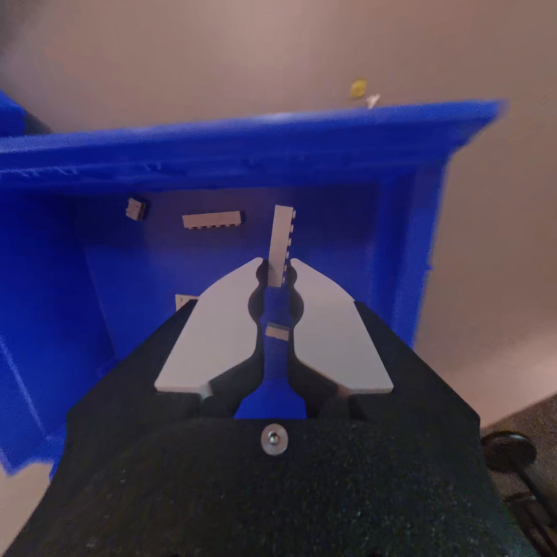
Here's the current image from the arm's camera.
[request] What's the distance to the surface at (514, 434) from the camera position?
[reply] 105.4 centimeters
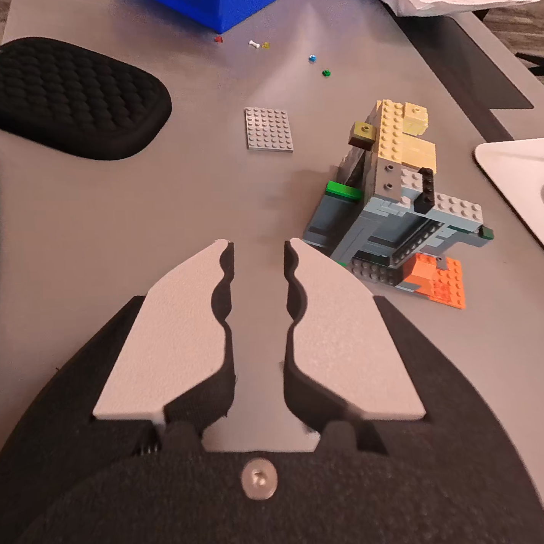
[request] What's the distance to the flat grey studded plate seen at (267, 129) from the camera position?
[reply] 33.2 centimeters
